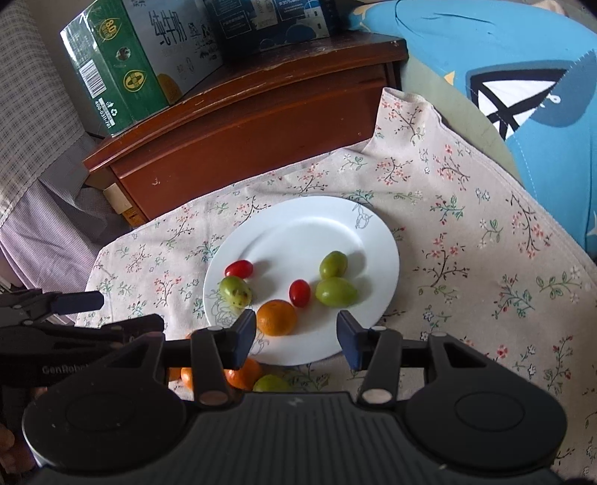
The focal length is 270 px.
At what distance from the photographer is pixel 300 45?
37.9cm

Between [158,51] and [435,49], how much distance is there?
13.29 inches

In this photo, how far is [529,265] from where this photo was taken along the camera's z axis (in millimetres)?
168

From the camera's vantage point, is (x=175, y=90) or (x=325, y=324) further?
(x=175, y=90)

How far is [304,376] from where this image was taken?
21.7cm

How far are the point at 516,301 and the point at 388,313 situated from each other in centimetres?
12.7

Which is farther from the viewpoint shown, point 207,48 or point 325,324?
point 207,48

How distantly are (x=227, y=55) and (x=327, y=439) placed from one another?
65.5 cm

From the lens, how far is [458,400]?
50 millimetres

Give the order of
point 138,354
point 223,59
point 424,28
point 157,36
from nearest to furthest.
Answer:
1. point 138,354
2. point 424,28
3. point 157,36
4. point 223,59

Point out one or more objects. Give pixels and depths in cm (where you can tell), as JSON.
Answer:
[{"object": "flowered cloth", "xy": [466, 231], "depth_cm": 25.4}, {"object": "white plate", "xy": [373, 238], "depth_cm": 27.6}, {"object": "green fruit", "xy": [272, 383], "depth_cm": 19.8}, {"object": "blue cushion", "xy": [522, 75]}]

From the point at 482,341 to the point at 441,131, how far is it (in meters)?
0.207

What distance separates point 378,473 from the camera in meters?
0.035

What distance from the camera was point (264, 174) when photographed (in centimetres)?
40.9

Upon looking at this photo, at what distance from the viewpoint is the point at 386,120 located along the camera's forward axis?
321mm

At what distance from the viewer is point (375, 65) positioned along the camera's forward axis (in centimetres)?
30.0

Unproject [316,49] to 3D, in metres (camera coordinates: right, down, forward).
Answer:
(0.030, -0.275, 0.305)

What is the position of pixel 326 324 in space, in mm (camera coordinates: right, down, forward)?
(28, 64, 236)
